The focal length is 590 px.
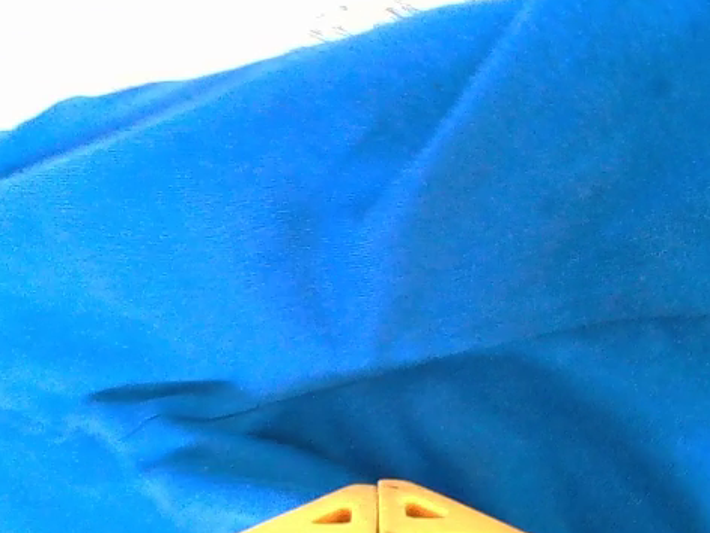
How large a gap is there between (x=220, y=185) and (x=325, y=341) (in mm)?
43

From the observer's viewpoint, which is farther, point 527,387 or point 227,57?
point 227,57

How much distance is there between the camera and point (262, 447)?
0.500ft

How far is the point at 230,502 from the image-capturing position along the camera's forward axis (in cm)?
14.2

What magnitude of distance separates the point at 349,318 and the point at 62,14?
0.146m

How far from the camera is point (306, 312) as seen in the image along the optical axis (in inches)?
5.52

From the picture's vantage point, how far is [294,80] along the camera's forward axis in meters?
0.127

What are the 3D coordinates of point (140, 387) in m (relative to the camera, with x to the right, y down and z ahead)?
(-0.062, 0.035, 0.172)

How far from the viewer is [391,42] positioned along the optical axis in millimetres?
120

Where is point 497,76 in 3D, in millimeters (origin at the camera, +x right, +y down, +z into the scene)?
(26, -35, 109)

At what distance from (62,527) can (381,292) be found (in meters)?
0.158

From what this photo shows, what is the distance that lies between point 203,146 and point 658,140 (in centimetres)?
9.4

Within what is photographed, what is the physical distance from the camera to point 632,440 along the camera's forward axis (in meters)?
0.119

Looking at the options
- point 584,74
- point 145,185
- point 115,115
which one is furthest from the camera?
point 115,115

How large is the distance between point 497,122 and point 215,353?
0.092m

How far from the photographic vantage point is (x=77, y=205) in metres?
0.156

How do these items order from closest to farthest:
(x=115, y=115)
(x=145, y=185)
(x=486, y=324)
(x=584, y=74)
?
(x=584, y=74)
(x=486, y=324)
(x=145, y=185)
(x=115, y=115)

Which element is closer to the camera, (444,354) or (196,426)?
(444,354)

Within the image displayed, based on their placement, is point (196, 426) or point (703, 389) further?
point (196, 426)

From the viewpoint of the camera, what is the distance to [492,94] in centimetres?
10.9

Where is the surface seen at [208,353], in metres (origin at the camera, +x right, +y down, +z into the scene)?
(-0.039, 0.023, 0.157)

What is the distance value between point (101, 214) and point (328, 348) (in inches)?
2.70

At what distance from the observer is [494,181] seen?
4.49 inches
